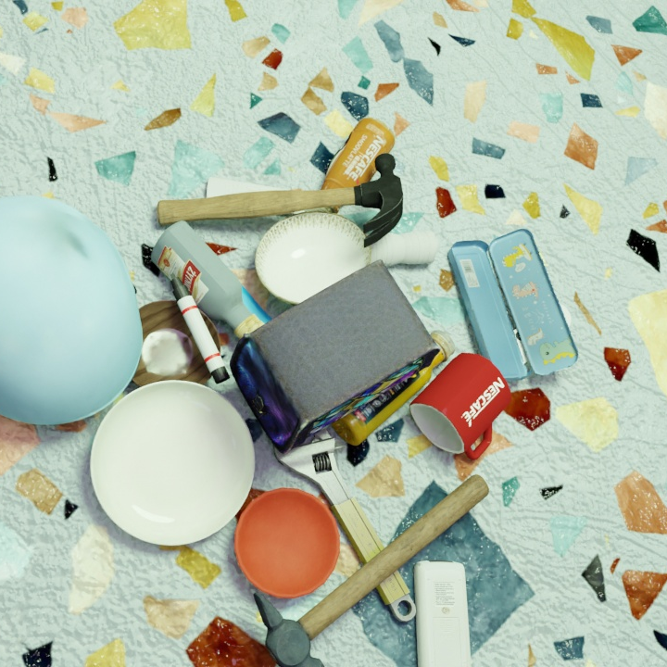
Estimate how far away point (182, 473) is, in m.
0.943
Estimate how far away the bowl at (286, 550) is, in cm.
97.1
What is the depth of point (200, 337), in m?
0.991
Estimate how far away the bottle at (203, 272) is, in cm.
102.9
